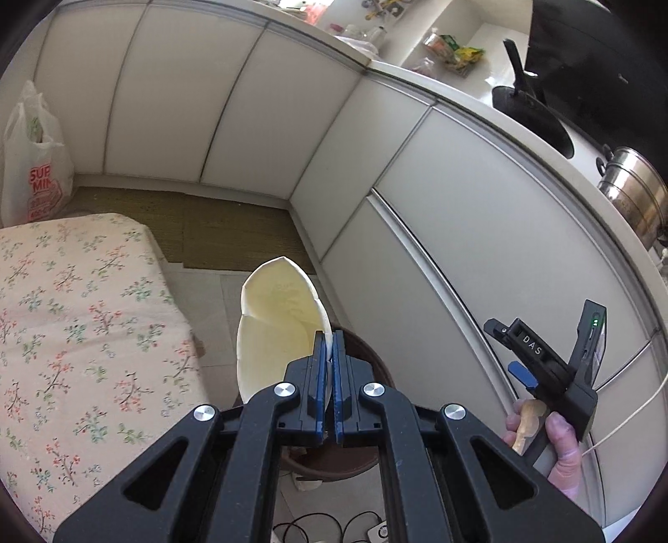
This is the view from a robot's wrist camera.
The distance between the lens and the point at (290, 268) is 14.1 centimetres.
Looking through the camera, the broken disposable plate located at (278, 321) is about 15.0 centimetres away.
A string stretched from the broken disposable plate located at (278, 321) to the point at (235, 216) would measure 93.8 centimetres.
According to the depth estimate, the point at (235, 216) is 97.8 centimetres from the camera.
